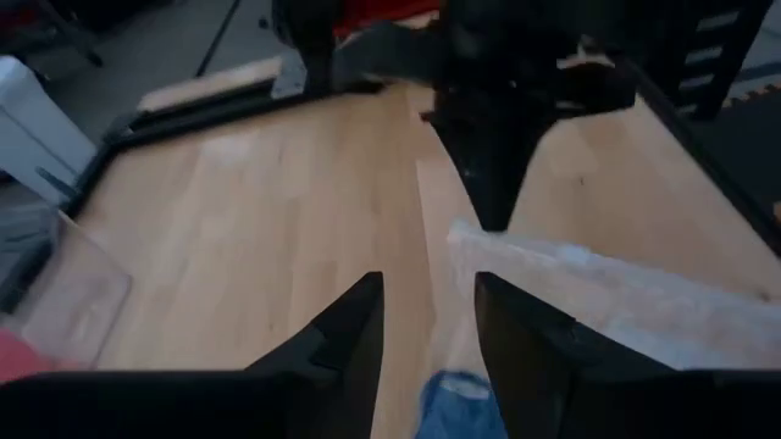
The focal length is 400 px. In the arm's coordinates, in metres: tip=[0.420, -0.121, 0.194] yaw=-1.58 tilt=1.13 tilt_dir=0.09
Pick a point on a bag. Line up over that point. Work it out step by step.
Bag: at (610, 299)
Going straight down, the gripper lands: below the picture
Gap right in the picture ≈ 0.112 m
Gap up in the picture ≈ 0.097 m
Picture right, in the arm's axes = (cos(yaw), sin(yaw)) = (cos(-1.58), sin(-1.58)) = (-0.009, -1.000)
Picture up, in the arm's axes = (-sin(yaw), cos(yaw)) = (1.000, -0.009)
Move = gap right × picture right + gap up × picture up = 0.112 × (-0.009, -1.000) + 0.097 × (1.000, -0.009) = (0.096, -0.113) m
Target = tip + move = (0.420, -0.121) + (0.096, -0.113) = (0.516, -0.234) m
Length of the move = √(0.096² + (-0.113)²) = 0.148 m
Lined up before the move (within 0.02 m)? 0.148 ≥ 0.02, so no
